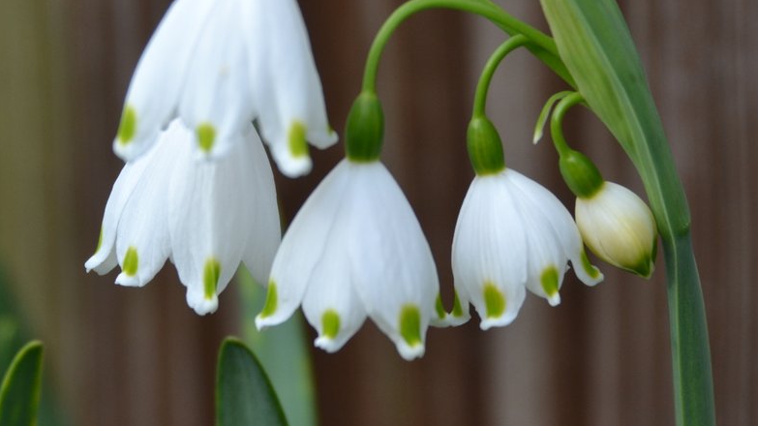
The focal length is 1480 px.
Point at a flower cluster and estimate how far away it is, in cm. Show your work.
Pixel: (353, 210)
Endpoints: (136, 80), (646, 274)
Size in pixels = sqrt((646 - 136)**2 + (274 - 80)**2) = 546 px
Real size ~ 4.6 cm
Distance from the camera = focal length * real size / size in pixels = 1480 * 4.6 / 546 = 12.5 cm
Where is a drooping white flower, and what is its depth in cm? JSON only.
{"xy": [229, 65], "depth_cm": 11.4}
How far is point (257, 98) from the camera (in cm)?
11.4
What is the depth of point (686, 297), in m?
0.12
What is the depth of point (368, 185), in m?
0.13
